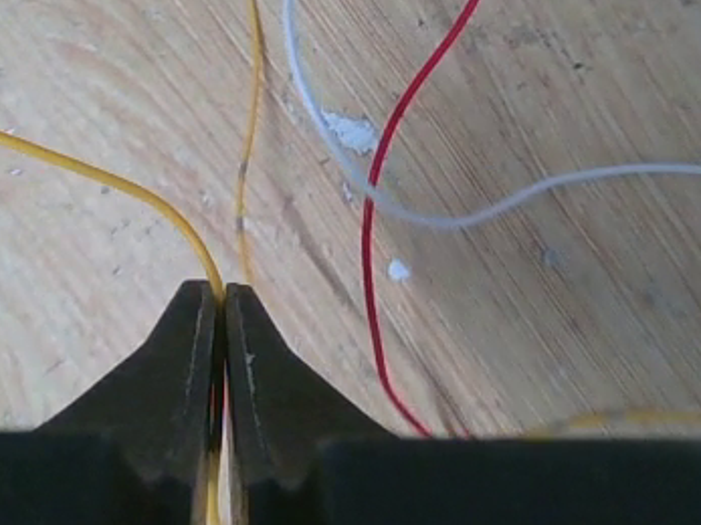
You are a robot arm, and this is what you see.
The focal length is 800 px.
Prompt: Is the spot at pixel [320, 251] less than 40 cm from the camera?
Response: Yes

Prompt: depth from camera for the spot at pixel [31, 421]
Response: 22.1 cm

Prompt: The spot at pixel [235, 233] is how far from the camera?
Response: 20.3 cm

Prompt: camera to the spot at pixel [196, 445] distance pls
Response: 8.2 cm

Prompt: Not the pixel distance, the real one: how far is the spot at pixel [110, 156] from the spot at pixel [235, 233]?
Response: 4.0 cm

Prompt: I'd like to know the distance between the spot at pixel [320, 251] and the spot at pixel [196, 445].
Response: 12.2 cm

